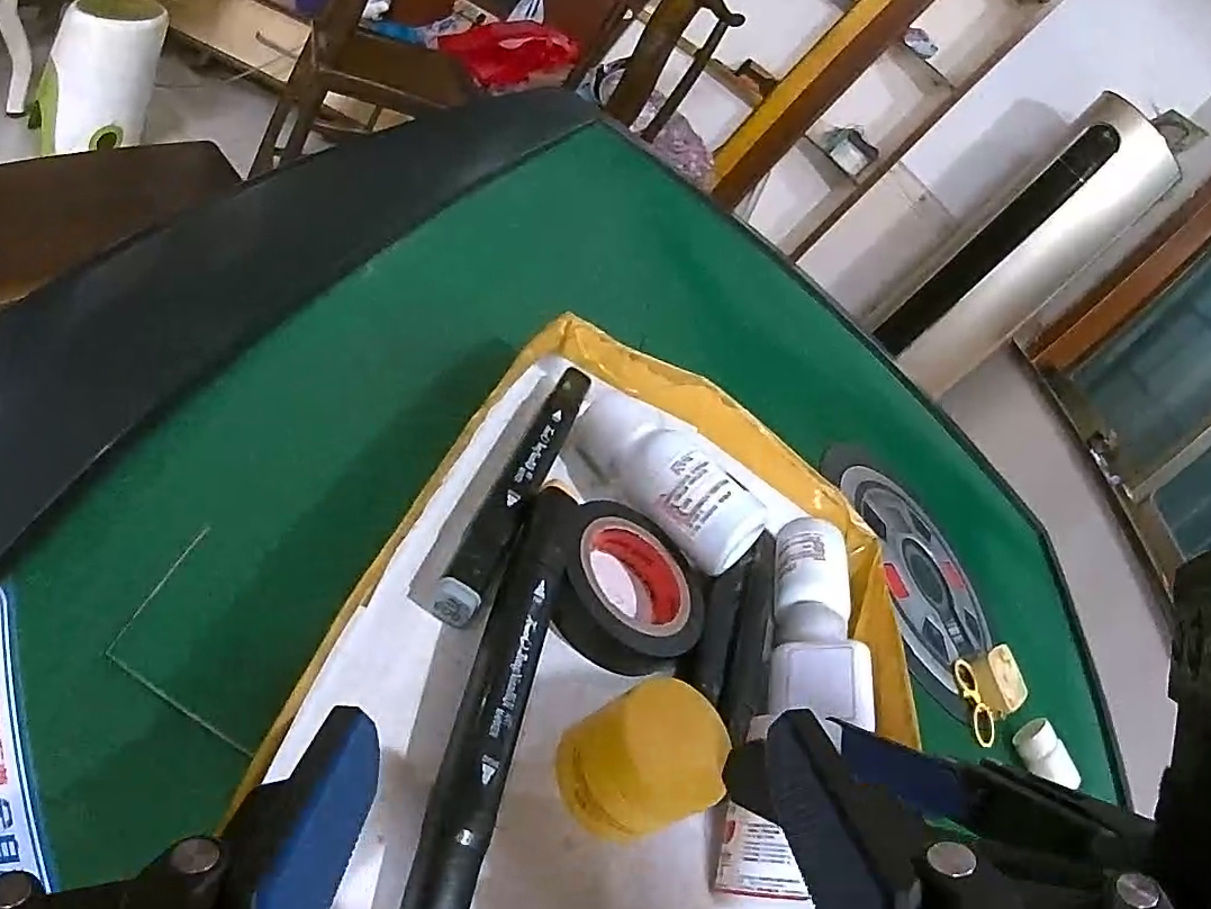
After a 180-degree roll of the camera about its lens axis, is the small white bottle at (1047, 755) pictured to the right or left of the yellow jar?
Left
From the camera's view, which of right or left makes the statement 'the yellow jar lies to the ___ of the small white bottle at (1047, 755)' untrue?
Right
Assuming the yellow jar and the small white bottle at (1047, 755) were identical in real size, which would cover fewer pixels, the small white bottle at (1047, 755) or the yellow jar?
The small white bottle
